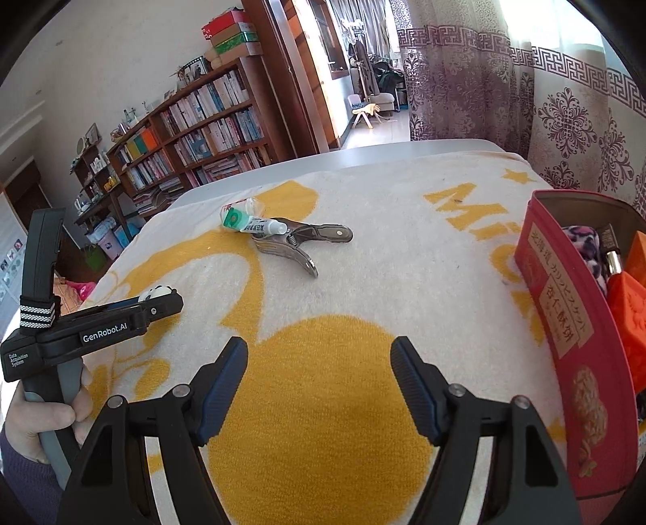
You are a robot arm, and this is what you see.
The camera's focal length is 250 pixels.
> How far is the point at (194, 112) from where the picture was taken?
115.3 cm
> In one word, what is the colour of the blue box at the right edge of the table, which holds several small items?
Pink
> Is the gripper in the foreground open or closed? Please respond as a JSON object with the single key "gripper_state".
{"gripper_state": "open"}
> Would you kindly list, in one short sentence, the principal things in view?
In view are a yellow-and-white cloth on a table, a small tube, a metal hand tool, a box of small items, black gripper jaws, a hand holding a second device, a bookcase and patterned curtains.
